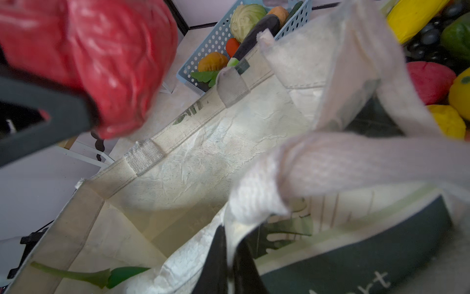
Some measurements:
sideways offset the bag located at (190,165) vs gripper
Use m. Reply in plain English.
The off-center distance of the bag located at (190,165) from the gripper centerline is 0.05 m left.
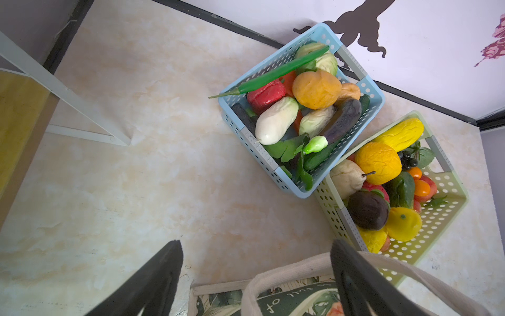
sideways offset the blue basket located at (289,183) vs gripper
Use m. Reply in plain English.
The off-center distance of the blue basket located at (289,183) from the gripper centerline is 0.06 m right.
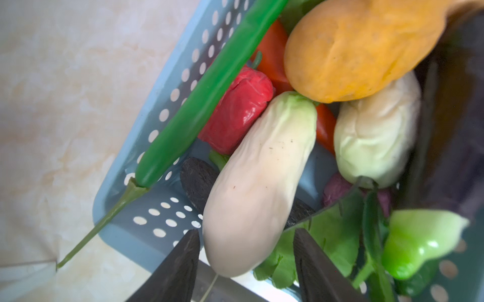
sideways offset the long green pepper located at (204,105) vs gripper
Use m. Reply in plain English.
The off-center distance of the long green pepper located at (204,105) from the gripper centerline is 0.02 m left.
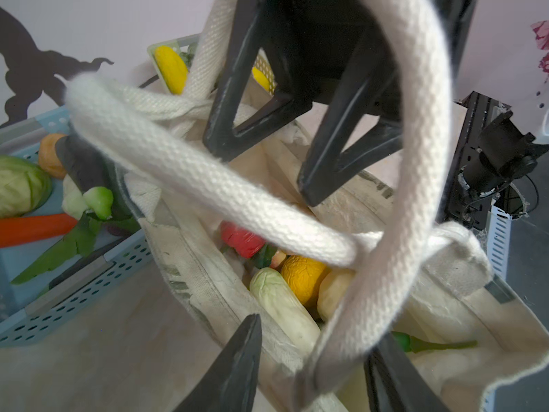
sideways offset the white eggplant located at (282,307) vs gripper
Use m. Reply in plain English.
The off-center distance of the white eggplant located at (282,307) from the gripper centerline is 0.03 m left.
